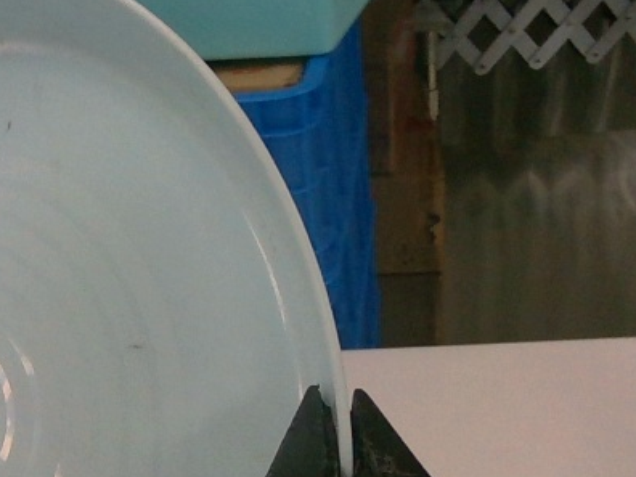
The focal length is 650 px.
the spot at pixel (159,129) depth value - 11.5 cm
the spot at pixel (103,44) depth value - 11.3 cm
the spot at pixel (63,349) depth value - 12.0 cm
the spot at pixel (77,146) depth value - 12.2 cm
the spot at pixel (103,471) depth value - 11.6 cm
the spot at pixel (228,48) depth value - 50.1 cm
